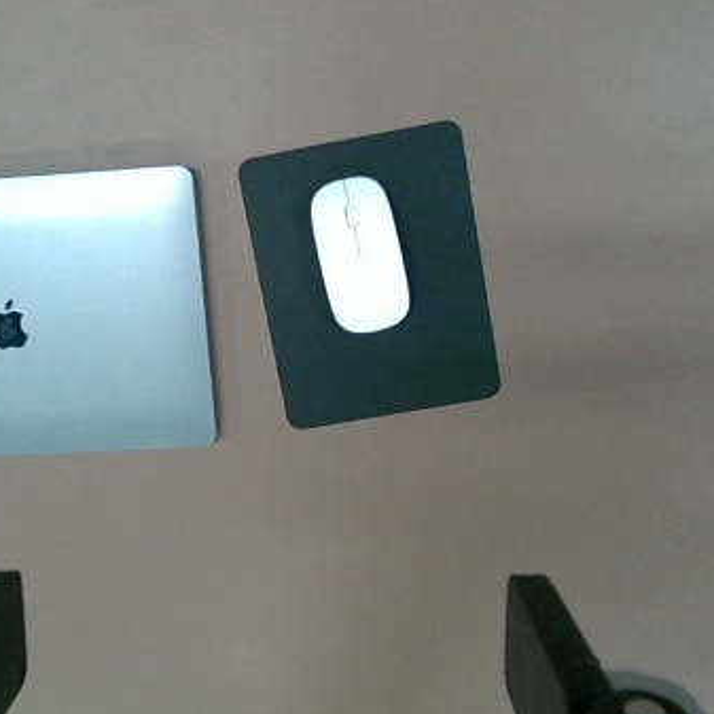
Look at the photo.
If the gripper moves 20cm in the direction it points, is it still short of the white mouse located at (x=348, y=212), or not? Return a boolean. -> True
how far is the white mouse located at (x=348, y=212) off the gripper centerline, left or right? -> Right by 3.3cm.
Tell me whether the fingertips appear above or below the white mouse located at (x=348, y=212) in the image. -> Below.
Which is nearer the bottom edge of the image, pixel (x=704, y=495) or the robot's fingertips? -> The robot's fingertips.
